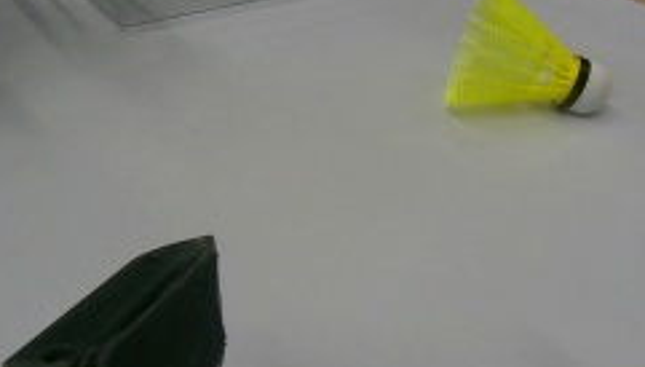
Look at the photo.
- Is the shuttlecock near <517, 54> nearer than 400 millimeters to the camera or not? (yes/no)
- Yes
- Is it the point at <151, 73> or the point at <426, 145> that's farther from the camera?
- The point at <151, 73>
- Need depth of the point at <351, 175> from the camera.
- 257 millimeters
- The point at <386, 287> or the point at <523, 38>: which one is nearer the camera?
- The point at <386, 287>
- Quick one: depth of the point at <54, 266>?
- 221 millimeters
- If I'm looking through this camera, how far away is the point at <351, 261>?
- 213 millimeters
